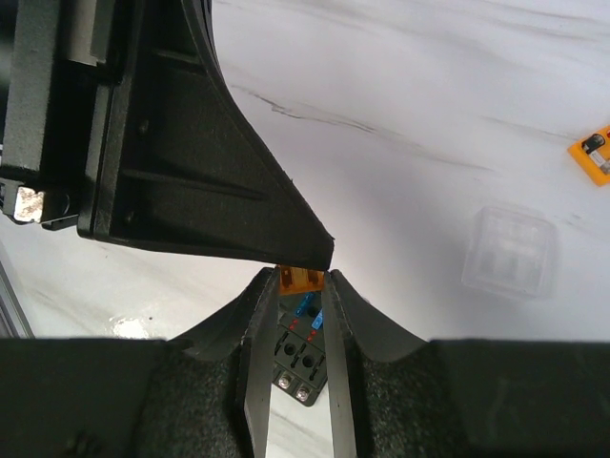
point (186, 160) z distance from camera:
12.5 cm
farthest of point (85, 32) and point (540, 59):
Point (540, 59)
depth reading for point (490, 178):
30.5 cm
